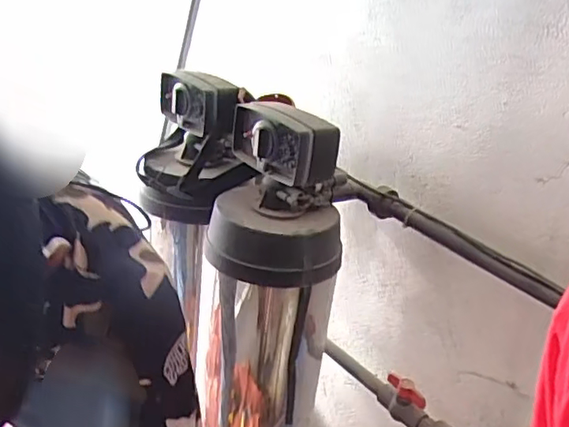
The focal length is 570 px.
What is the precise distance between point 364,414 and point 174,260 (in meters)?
0.646

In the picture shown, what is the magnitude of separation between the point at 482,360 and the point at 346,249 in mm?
463

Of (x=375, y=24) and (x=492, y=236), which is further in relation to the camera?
(x=375, y=24)

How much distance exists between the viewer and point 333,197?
1.141 meters

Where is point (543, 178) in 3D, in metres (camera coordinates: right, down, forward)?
(0.422, -0.057, 0.916)

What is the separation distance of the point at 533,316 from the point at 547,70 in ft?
1.442

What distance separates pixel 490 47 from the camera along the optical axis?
39.33 inches

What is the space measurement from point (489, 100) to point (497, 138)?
0.233 feet

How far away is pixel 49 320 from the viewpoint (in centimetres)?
60.2

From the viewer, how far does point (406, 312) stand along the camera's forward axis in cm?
127.3

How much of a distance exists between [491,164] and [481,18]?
258 millimetres

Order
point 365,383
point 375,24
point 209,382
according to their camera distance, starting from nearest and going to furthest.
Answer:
point 375,24 → point 365,383 → point 209,382

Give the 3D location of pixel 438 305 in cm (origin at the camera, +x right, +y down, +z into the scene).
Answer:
(32.5, 19.3, 118.6)

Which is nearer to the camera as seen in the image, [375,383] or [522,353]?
[522,353]

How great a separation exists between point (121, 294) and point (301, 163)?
452mm

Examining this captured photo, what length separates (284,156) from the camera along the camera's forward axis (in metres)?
0.966

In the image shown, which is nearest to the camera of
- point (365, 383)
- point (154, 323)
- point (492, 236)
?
point (154, 323)

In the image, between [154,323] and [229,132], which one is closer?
[154,323]

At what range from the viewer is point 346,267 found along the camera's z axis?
1464 millimetres

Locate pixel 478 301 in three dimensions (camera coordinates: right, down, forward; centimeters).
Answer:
(38.5, 17.5, 111.3)

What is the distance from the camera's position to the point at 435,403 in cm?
121.1

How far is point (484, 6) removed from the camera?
0.993 metres

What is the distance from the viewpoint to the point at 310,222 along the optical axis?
3.373 feet
